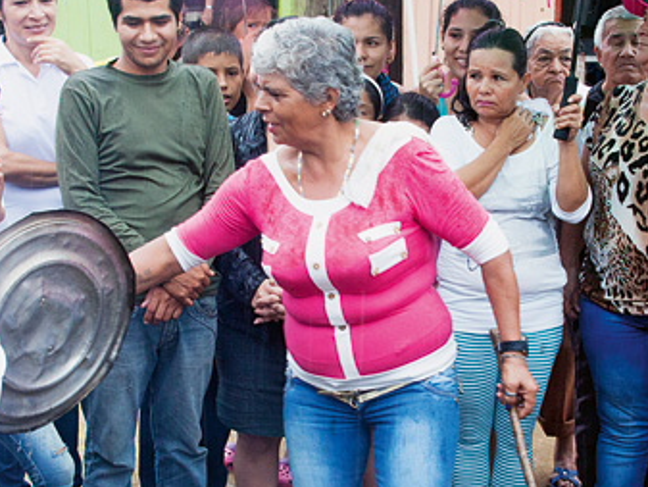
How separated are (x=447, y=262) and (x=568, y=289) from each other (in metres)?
0.76

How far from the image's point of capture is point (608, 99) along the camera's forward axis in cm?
417

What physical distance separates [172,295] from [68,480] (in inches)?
26.9

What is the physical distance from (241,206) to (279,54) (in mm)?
464

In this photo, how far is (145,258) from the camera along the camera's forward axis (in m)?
3.17

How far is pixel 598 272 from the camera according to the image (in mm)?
4052

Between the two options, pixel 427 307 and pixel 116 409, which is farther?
pixel 116 409

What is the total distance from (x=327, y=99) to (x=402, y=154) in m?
0.25

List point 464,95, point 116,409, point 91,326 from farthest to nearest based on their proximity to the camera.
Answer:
point 464,95 > point 116,409 > point 91,326

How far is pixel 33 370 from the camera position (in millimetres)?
2717

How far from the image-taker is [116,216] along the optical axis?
11.8ft

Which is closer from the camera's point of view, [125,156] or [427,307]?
[427,307]

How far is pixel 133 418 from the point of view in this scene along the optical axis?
3.58 metres

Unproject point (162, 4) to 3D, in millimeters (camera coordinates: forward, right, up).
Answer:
(3694, -546, 806)

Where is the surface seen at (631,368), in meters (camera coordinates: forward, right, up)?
(3.98, 1.15, -0.47)

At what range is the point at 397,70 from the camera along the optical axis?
9.94 m

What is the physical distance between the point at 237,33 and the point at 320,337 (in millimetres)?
3118

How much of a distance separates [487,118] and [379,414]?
4.71 feet

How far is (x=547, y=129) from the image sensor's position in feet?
13.2

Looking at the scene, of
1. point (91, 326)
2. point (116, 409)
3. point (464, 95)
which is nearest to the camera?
point (91, 326)

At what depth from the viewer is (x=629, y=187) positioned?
12.7 ft

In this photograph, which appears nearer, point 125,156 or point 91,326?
point 91,326

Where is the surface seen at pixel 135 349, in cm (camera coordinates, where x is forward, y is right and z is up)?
(356, -62, -35)
